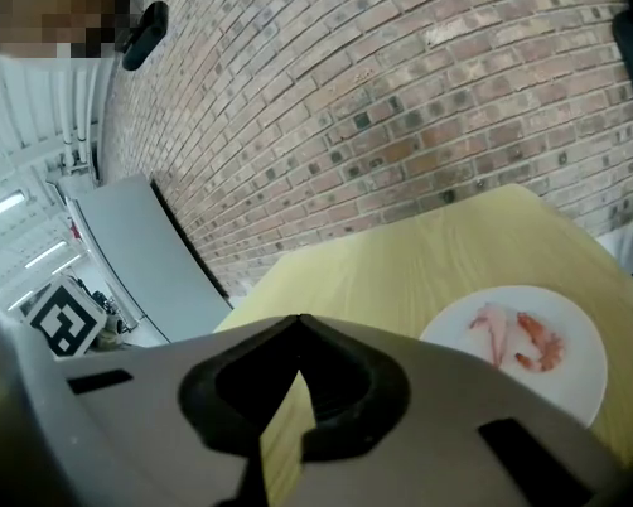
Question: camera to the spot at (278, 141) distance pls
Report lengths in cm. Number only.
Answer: 57.2

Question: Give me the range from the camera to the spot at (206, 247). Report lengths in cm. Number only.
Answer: 118.2

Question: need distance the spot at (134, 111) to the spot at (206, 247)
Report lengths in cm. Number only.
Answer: 112.2

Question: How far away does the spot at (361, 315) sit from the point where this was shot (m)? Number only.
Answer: 0.243

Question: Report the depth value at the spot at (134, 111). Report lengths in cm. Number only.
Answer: 72.5

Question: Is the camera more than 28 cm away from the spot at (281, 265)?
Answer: Yes.

